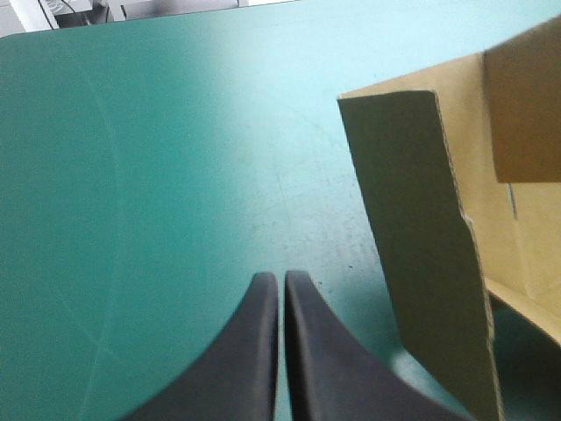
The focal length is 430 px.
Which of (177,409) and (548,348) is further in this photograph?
(548,348)

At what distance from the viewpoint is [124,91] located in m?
0.537

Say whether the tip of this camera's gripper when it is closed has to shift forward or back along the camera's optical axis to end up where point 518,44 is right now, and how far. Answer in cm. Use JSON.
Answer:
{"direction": "forward", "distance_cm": 13.9}

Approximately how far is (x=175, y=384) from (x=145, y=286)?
0.324m

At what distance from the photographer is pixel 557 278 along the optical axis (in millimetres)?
328

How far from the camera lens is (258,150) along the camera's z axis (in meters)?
0.464

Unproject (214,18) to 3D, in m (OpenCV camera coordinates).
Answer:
(-0.090, -0.244, 0.626)

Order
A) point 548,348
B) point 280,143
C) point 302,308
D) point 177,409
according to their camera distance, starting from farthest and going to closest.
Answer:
point 280,143, point 548,348, point 302,308, point 177,409

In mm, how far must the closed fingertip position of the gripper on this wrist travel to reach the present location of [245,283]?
255

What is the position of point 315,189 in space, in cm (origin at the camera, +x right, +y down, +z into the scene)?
(3.7, 0.1, 42.6)

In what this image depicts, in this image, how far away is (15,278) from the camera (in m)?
0.385

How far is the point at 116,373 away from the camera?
330 millimetres

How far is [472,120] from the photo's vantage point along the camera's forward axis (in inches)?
11.16

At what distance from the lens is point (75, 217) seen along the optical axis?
422mm

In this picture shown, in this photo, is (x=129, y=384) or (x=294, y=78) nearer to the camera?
(x=129, y=384)

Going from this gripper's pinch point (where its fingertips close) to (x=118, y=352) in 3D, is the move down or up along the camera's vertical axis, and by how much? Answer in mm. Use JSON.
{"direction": "down", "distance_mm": 95}

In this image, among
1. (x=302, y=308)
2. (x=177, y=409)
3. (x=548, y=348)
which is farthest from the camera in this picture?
(x=548, y=348)

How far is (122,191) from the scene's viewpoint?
0.438 meters

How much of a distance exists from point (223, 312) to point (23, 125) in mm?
342

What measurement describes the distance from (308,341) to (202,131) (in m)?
0.425

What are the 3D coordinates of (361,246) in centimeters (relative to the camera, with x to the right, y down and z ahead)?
(7.5, 5.2, 38.4)

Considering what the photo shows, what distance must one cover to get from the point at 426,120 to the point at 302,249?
218 mm

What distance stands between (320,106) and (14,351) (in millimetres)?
374

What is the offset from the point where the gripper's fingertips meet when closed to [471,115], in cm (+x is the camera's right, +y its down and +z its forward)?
(12.4, -7.9, 16.3)

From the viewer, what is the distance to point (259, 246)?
0.390 metres

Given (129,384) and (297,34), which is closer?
(129,384)

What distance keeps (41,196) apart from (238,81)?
0.256 metres
